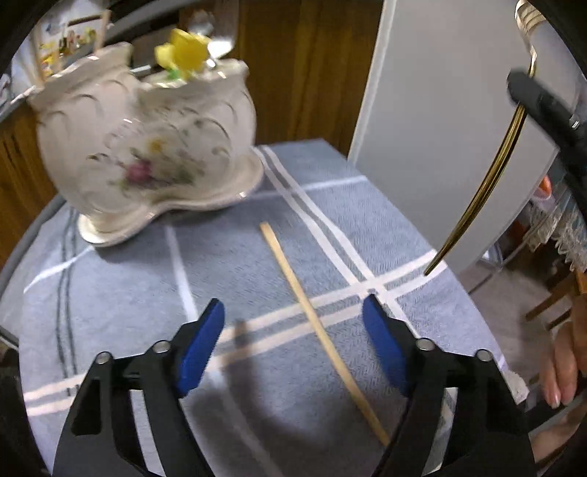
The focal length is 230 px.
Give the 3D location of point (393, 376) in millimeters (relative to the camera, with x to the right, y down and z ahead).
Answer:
(38, 51, 68)

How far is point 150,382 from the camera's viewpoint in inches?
2.02

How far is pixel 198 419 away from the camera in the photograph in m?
0.093

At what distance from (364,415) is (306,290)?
95mm

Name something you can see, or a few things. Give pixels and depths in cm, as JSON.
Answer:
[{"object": "grey plaid cloth", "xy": [121, 293], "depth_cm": 13.4}, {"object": "thin wooden chopstick", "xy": [323, 334], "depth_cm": 13.6}]

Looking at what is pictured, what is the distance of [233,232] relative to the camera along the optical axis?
0.181 m

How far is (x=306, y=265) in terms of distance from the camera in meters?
0.168

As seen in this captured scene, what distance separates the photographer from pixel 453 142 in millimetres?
222

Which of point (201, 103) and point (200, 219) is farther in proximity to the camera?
point (200, 219)

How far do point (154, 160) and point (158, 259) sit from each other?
78mm

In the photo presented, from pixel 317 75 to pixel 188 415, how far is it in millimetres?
465

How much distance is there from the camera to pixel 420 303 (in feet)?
0.506

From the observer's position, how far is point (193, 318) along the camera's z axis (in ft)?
0.437

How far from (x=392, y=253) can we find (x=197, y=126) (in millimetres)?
179

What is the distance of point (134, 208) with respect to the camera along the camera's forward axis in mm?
145

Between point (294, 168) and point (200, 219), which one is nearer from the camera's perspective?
point (200, 219)

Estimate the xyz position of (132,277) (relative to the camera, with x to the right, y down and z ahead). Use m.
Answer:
(-0.126, 0.028, 0.144)

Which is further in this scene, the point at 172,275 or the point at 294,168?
the point at 294,168
